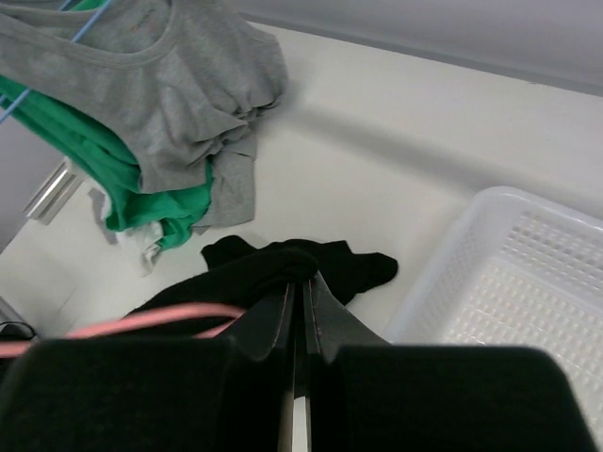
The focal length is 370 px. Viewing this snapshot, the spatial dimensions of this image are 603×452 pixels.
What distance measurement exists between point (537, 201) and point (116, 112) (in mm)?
451

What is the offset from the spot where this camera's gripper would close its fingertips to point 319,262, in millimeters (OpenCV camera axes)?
(24, 23, 327)

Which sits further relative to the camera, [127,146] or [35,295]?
[35,295]

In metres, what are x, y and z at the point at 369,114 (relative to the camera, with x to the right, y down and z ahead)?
(0.108, -0.188, 0.590)

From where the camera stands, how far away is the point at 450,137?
0.536 meters

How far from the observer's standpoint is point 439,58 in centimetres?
60.6

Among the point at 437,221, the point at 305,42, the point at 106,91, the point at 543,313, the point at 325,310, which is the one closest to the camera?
the point at 325,310

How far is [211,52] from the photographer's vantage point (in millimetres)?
454

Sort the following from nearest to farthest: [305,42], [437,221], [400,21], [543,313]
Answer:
[543,313] < [437,221] < [400,21] < [305,42]

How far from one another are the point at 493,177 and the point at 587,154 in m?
0.119

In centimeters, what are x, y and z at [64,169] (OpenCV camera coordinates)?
(-43.9, -11.4, 67.2)

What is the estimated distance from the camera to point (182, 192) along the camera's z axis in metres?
0.552

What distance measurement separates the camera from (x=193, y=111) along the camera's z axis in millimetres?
466

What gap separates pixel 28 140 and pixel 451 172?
743 millimetres

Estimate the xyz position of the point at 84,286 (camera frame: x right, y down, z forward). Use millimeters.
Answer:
(-357, 91, 597)

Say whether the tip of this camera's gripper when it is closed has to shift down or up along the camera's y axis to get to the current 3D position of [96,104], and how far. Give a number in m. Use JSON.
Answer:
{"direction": "up", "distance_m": 0.148}

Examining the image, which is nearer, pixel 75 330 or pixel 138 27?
pixel 138 27

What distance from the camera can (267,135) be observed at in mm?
626

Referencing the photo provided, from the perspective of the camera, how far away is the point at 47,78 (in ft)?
1.090

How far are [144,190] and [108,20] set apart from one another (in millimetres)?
200

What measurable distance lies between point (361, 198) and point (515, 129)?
237mm

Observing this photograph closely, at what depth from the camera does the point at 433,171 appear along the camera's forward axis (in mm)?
521

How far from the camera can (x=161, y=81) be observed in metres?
0.421

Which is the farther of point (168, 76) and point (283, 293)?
point (168, 76)

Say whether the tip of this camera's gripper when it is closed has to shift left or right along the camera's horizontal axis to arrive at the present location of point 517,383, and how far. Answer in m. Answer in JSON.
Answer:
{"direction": "right", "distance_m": 0.020}

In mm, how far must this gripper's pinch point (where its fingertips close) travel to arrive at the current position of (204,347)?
116

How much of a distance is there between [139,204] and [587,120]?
64.4 centimetres
